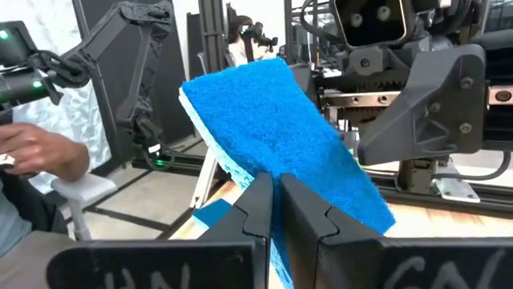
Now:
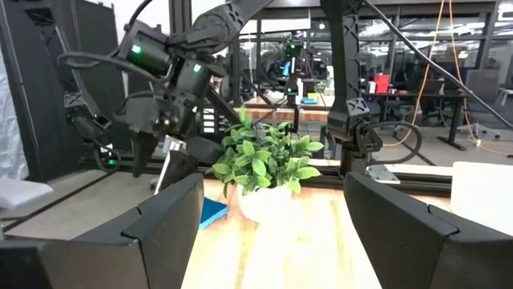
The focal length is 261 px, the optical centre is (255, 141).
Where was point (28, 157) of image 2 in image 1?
[110, 142]
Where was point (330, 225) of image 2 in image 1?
hidden
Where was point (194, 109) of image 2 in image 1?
moved
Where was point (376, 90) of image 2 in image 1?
hidden
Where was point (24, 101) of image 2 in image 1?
[103, 93]
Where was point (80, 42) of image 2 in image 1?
hidden
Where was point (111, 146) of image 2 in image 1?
[158, 146]
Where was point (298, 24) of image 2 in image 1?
out of view
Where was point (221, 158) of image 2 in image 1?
moved
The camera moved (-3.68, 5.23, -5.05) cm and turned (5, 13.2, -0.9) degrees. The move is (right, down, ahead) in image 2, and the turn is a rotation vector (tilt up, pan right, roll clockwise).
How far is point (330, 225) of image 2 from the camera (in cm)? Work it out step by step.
In image 1: hidden, so can't triangulate
Depth by eye ≈ 40.6 cm
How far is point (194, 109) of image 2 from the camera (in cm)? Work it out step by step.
In image 1: it moved, so can't triangulate
Depth by eye ≈ 38.9 cm
